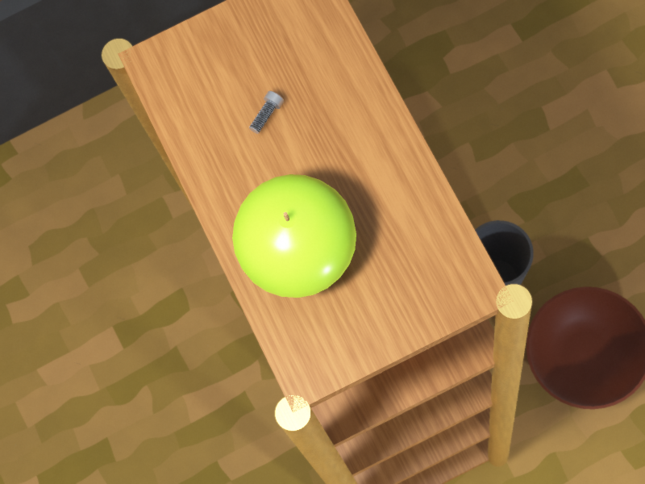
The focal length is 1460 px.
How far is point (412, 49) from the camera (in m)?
1.676
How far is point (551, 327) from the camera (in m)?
1.555
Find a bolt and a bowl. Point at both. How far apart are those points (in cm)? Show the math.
Bolt: pixel (266, 110), depth ≈ 94.0 cm
Bowl: pixel (588, 348), depth ≈ 155.4 cm
Gap in the image plane ≈ 37.4 cm
Depth gap = 155.4 - 94.0 = 61.4 cm
Straight-line distance = √(gap in the image plane² + depth gap²) = √(37.4² + 61.4²) = 71.9 cm
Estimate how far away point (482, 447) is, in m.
1.529
